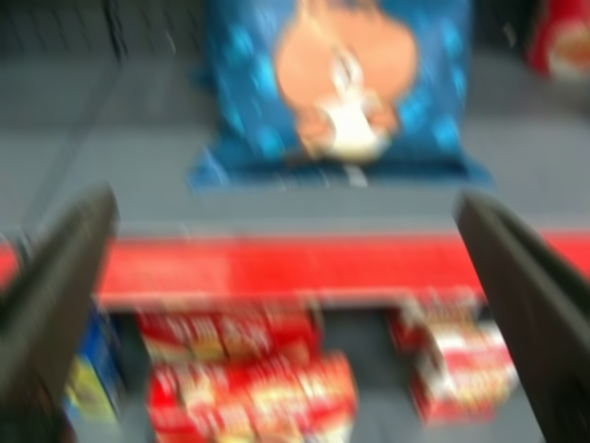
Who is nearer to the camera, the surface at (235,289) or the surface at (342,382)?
the surface at (235,289)
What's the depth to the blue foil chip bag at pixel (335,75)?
approx. 0.298 meters
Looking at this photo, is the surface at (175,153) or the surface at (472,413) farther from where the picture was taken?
the surface at (472,413)
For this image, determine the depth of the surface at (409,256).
approx. 0.298 meters
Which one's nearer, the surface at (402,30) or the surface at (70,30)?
the surface at (402,30)
